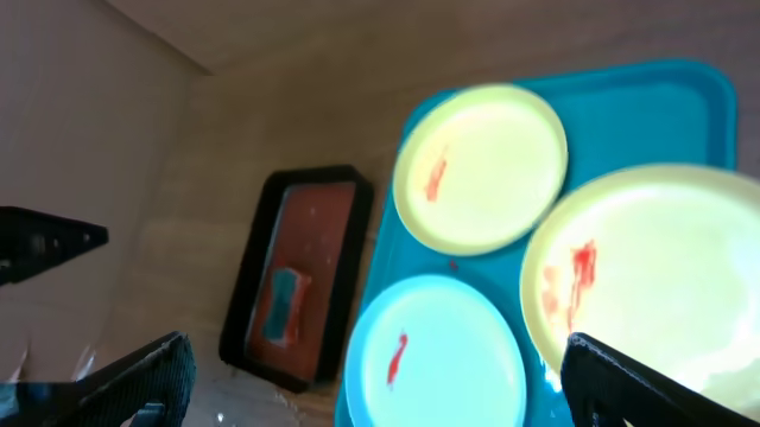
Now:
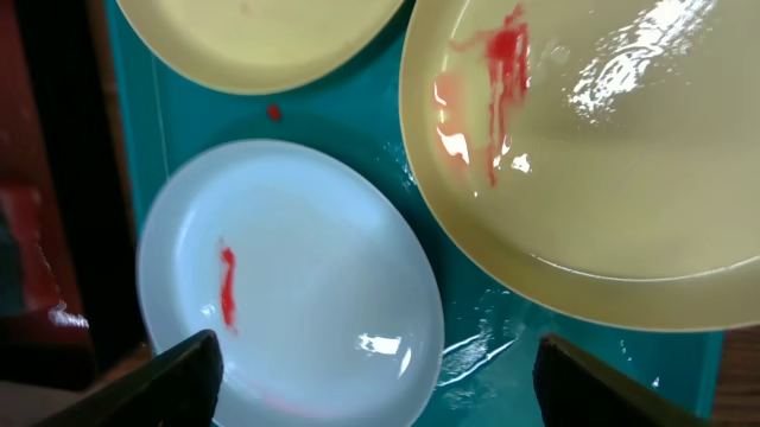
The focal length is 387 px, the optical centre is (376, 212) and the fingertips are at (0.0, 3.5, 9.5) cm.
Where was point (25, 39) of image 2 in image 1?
[350, 208]
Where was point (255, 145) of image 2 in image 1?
[438, 278]
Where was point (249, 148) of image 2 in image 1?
[435, 280]
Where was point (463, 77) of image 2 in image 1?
[559, 269]
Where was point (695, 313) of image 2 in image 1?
out of view
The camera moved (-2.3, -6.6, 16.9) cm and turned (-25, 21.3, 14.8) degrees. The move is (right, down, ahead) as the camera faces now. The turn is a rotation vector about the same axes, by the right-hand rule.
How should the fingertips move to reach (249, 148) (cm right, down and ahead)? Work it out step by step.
Match in image 1: (435, 280)
Lens distortion: small
Without the rotation = (435, 280) rotated by (25, -21.3, -14.8) degrees = (281, 109)
Parallax in y = 109 - 148 = -39 px
Pixels from centre = 109 - 212 = -103 px
Depth = (focal length * move down - pixels from centre * move ahead) / parallax = (387 * (-6.6) - (-103) * 16.9) / (-39) = (-2554.2 - (-1740.7)) / (-39) = -813.5 / (-39) = 20.9 cm
Right of the camera = (x - centre x) * depth / focal length = (249 - 376) * 20.9 / 387 = -6.9 cm
Down from the camera = (y - centre y) * depth / focal length = (148 - 212) * 20.9 / 387 = -3.5 cm
From the fingertips = (right, down, depth) - fingertips = (-6.9, -3.5, 20.9) - (0.0, 3.5, 9.5) = (-6.9, -7.0, 11.4) cm
Between the fingers? no
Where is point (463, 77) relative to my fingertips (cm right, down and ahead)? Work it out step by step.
Match in image 1: (559, 269)
Lens distortion: small
Without the rotation = (559, 269) rotated by (25, -21.3, -14.8) degrees = (394, 70)
Parallax in x = 394 - 463 = -69 px
Pixels from centre = 394 - 376 = 18 px
Depth = (focal length * move right - pixels from centre * move ahead) / parallax = (387 * (-2.3) - 18 * 16.9) / (-69) = (-890.1 - 304.2) / (-69) = -1194.3 / (-69) = 17.3 cm
Right of the camera = (x - centre x) * depth / focal length = (463 - 376) * 17.3 / 387 = 3.9 cm
Down from the camera = (y - centre y) * depth / focal length = (77 - 212) * 17.3 / 387 = -6.0 cm
From the fingertips = (right, down, depth) - fingertips = (3.9, -6.0, 17.3) - (0.0, 3.5, 9.5) = (3.9, -9.5, 7.8) cm
Between the fingers? no
